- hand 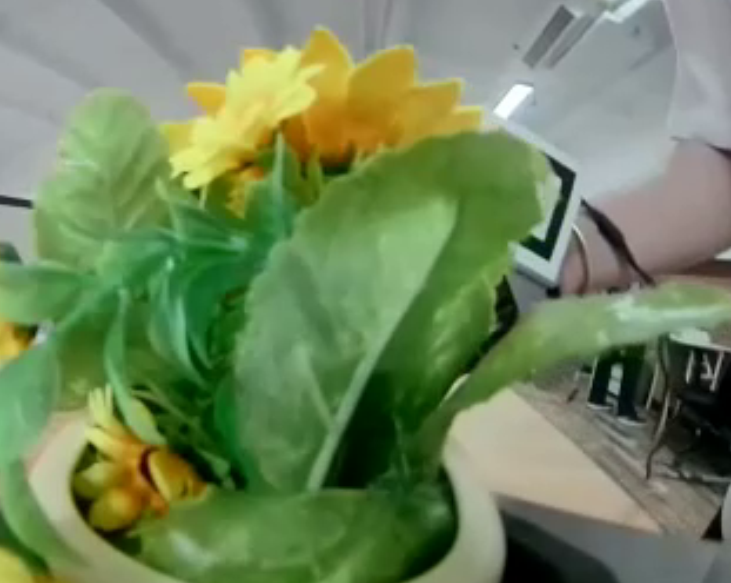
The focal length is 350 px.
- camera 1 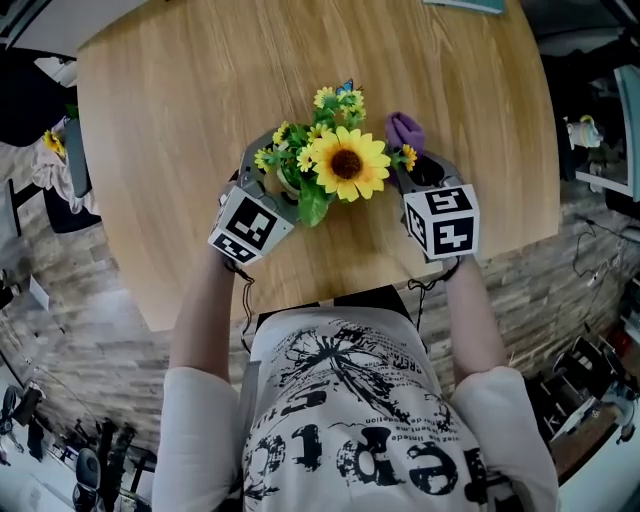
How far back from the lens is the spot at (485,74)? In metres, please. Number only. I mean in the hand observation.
3.867
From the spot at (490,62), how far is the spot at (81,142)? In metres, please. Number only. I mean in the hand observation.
4.551
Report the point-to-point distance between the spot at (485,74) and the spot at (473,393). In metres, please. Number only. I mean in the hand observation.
4.724
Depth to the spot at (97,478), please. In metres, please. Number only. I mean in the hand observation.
0.063
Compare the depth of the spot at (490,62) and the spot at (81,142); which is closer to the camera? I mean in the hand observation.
spot at (81,142)
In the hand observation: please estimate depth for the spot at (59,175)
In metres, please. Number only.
0.079
